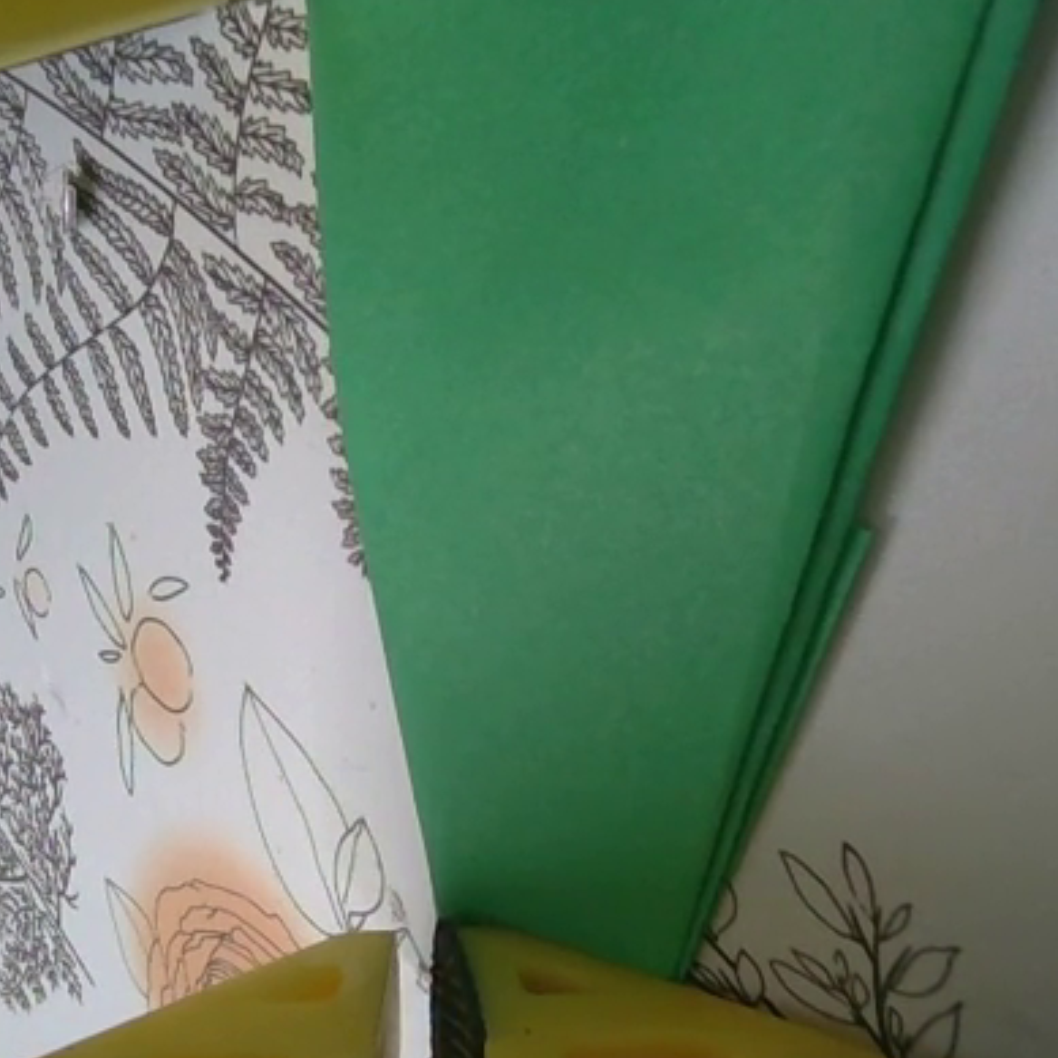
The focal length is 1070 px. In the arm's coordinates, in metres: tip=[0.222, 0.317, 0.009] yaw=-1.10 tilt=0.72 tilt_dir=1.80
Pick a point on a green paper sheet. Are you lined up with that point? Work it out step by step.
Green paper sheet: at (651, 161)
Going straight down, the gripper lands at: (451, 961)
Error right in the picture ≈ 0.019 m
Error up in the picture ≈ 0.066 m
Picture right, in the arm's axes = (cos(yaw), sin(yaw)) = (cos(-1.10), sin(-1.10)) = (0.454, -0.891)
Picture up, in the arm's axes = (-sin(yaw), cos(yaw)) = (0.891, 0.454)
Move = error right × picture right + error up × picture up = 0.019 × (0.454, -0.891) + 0.066 × (0.891, 0.454) = (0.067, 0.013) m
Goal = tip + move = (0.222, 0.317) + (0.067, 0.013) = (0.289, 0.330) m
Distance to move = √(0.067² + 0.013²) = 0.068 m
Lined up (within 0.02 m)? 0.068 ≥ 0.02, so no
